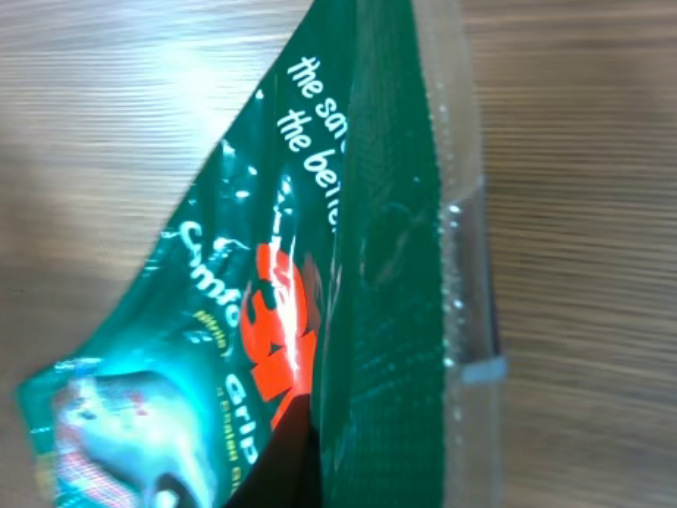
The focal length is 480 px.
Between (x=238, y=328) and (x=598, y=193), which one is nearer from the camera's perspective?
(x=598, y=193)

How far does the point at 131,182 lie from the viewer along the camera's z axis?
0.700 feet

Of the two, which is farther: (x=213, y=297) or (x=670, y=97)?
(x=213, y=297)

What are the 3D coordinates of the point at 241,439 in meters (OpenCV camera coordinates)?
(-0.043, 0.083, 0.212)

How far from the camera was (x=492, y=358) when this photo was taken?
178mm

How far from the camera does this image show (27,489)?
0.876ft

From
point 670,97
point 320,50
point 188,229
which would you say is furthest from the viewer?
point 188,229

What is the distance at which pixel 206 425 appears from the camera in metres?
0.22

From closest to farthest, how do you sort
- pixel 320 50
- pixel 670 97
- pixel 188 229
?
1. pixel 670 97
2. pixel 320 50
3. pixel 188 229

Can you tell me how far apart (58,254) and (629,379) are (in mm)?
253

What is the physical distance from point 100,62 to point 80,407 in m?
0.17

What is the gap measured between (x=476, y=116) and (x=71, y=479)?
0.881ft

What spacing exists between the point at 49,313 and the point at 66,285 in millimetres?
21

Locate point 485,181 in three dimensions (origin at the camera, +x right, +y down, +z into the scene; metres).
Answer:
(0.052, -0.026, 0.171)

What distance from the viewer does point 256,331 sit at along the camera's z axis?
0.672 feet

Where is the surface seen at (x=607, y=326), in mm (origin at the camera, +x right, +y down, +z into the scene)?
(94, 26, 167)

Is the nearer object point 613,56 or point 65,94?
point 613,56

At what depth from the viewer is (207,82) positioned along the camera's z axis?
195 mm

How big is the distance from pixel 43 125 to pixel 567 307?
0.24m

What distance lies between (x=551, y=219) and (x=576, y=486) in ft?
0.33

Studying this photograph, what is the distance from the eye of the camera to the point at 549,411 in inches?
6.99

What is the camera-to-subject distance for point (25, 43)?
21.8cm

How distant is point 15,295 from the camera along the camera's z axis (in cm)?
24.5
